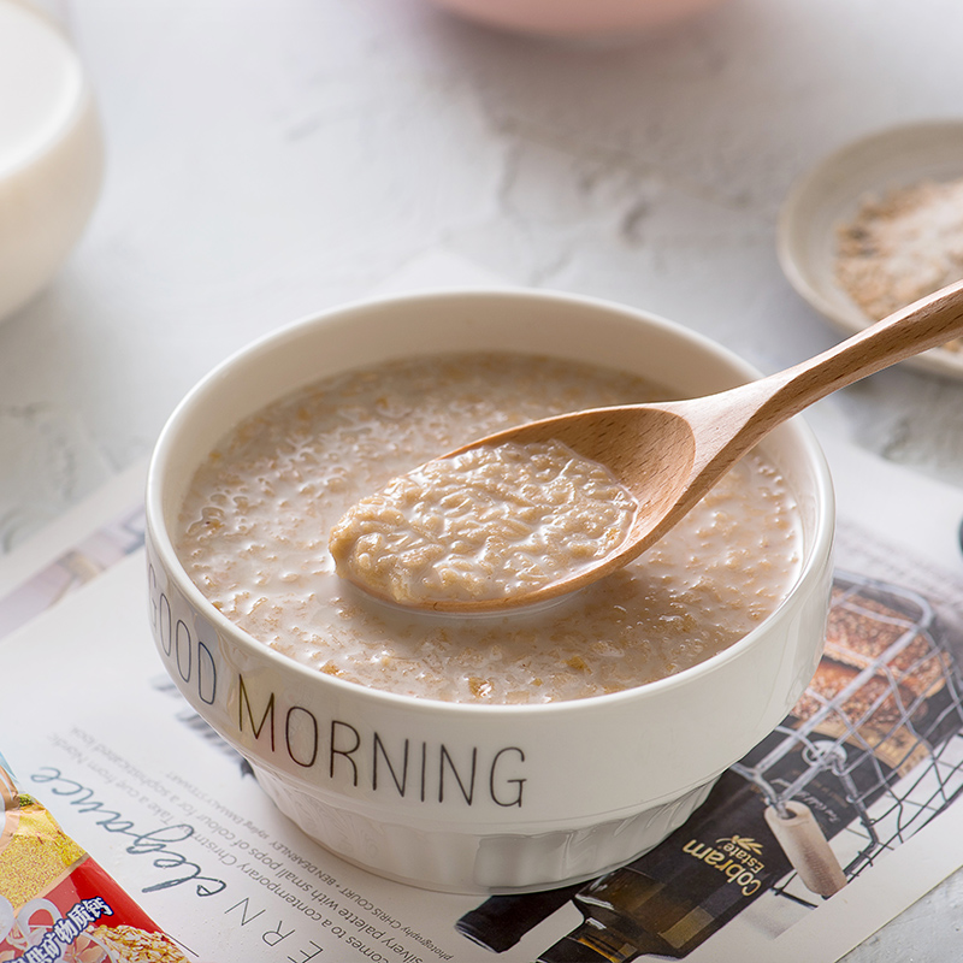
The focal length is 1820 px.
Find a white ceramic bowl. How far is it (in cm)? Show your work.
Location: (455, 749)
Edges: (166, 431), (705, 787)
Size in pixels = √((705 - 166)² + (787 - 431)²) = 646 px
Physical size ≈ 12.0 cm
Depth = focal length × physical size / size in pixels = 1820 × 12.0 / 646 = 33.8 cm
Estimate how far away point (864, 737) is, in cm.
40.3
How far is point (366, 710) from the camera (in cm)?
32.2
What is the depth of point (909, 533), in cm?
45.4
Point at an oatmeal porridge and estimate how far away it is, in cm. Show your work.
Location: (465, 657)
Edges: (185, 498), (787, 585)
Size in pixels = √((787 - 185)² + (585 - 498)²) = 608 px
Physical size ≈ 12.4 cm
Depth = focal length × physical size / size in pixels = 1820 × 12.4 / 608 = 37.1 cm
